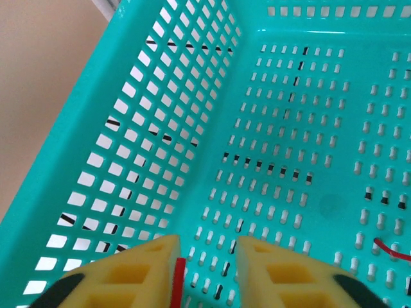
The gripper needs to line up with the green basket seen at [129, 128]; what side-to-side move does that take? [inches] 1.7 inches left
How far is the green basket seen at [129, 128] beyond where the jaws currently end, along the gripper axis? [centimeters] 6.6 centimeters
